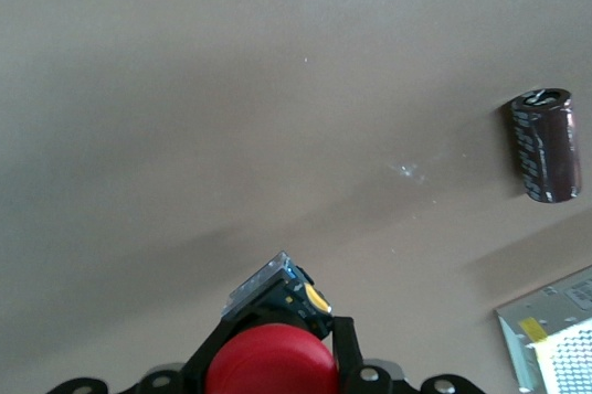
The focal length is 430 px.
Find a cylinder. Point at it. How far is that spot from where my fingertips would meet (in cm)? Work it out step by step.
Where the fingertips would meet: pixel (284, 342), depth ≈ 16.4 cm
Cylinder: pixel (542, 112), depth ≈ 23.4 cm
Forward = object depth - fingertip depth = 23.4 - 16.4 = 7.0 cm
Right of the fingertips ≈ 13.7 cm
Down from the fingertips ≈ -10.0 cm
Total distance = √(forward² + right² + down²) = √(7.0² + 13.7² + (-10.0)²) = 18.3 cm
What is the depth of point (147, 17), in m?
0.206
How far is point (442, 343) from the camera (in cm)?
31.9
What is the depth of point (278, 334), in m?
0.129
